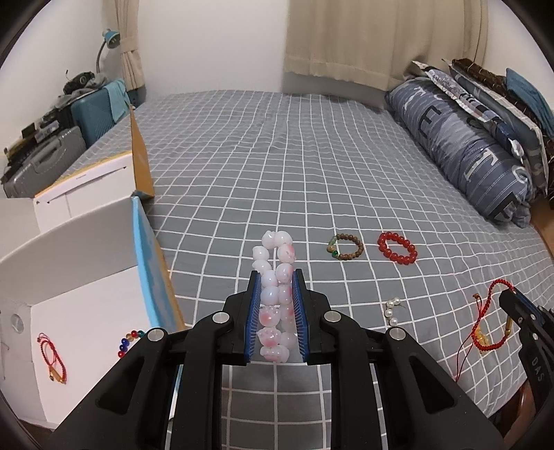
From the point at (x=405, y=327) to the grey checked bed at (x=277, y=156) it is twenty inches.
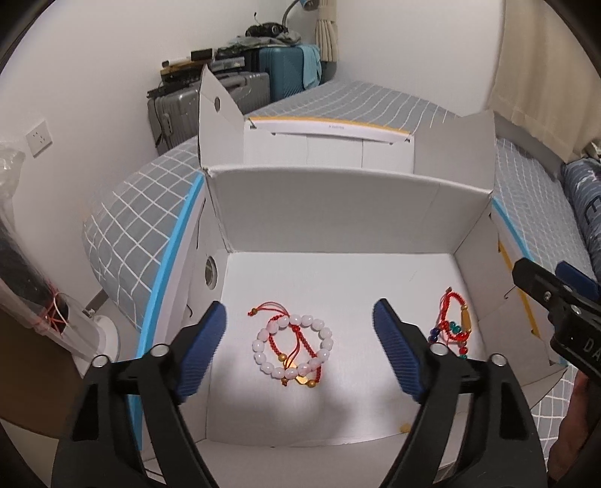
From the white cardboard box at (x=338, y=202) to the point at (x=285, y=428) it is nine inches.
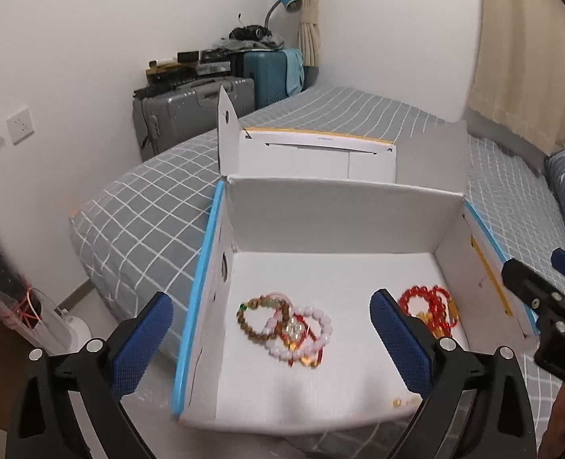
From the point at (x=443, y=209) to the bed at (x=145, y=213) it is nineteen inches.
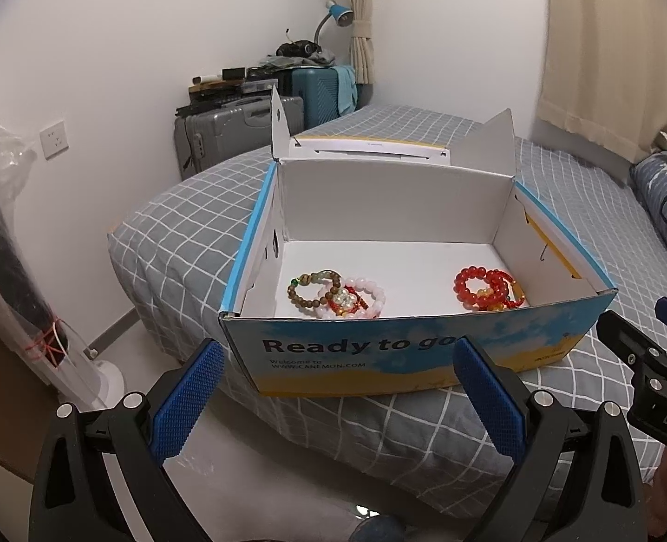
From the point at (x=205, y=213) to the point at (x=320, y=335) it is fifteen inches.
